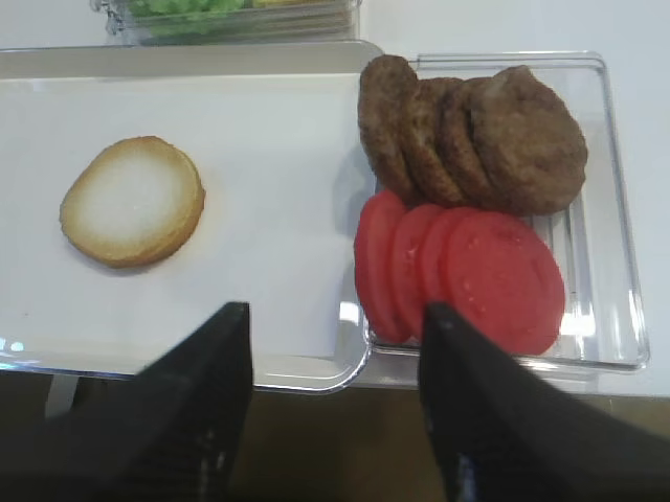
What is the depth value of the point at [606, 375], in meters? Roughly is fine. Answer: 0.28m
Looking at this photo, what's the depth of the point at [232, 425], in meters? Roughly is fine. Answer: 0.11m
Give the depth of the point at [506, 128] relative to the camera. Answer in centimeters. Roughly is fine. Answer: 28cm
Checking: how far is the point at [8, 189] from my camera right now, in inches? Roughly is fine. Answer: 15in
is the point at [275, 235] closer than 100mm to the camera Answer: no
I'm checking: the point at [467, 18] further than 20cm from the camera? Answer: yes
